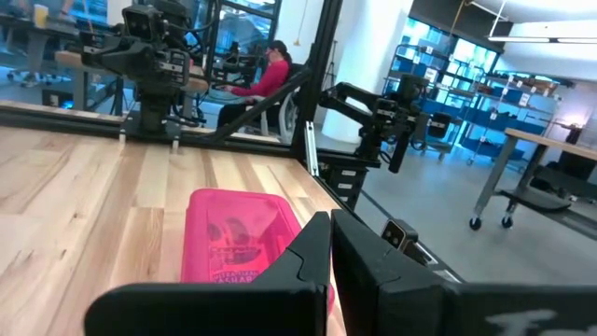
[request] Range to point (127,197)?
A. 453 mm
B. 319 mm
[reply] A
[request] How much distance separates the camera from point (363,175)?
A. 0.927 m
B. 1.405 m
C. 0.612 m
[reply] A
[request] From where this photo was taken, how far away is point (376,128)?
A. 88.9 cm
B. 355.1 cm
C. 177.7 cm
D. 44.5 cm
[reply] A
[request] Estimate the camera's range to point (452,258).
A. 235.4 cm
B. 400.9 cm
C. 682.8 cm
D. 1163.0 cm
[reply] A
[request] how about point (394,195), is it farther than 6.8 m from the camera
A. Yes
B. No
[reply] B
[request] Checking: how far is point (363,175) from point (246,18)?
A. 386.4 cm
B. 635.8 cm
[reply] A
